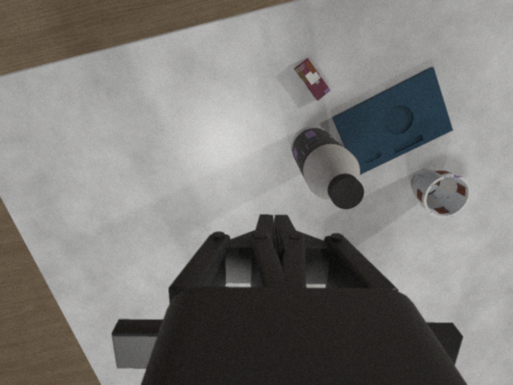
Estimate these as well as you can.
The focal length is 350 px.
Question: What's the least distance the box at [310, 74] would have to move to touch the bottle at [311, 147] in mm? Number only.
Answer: 34

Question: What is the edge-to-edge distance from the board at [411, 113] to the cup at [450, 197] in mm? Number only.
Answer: 33

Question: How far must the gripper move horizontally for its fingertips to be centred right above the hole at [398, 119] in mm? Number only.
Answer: 191

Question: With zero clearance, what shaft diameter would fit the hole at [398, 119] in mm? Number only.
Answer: 39

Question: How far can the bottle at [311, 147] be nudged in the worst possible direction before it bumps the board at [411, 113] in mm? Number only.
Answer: 12

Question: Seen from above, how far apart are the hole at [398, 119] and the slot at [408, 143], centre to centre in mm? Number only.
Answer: 37

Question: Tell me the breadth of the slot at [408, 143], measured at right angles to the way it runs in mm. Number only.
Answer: 9

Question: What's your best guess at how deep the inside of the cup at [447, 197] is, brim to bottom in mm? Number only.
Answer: 57

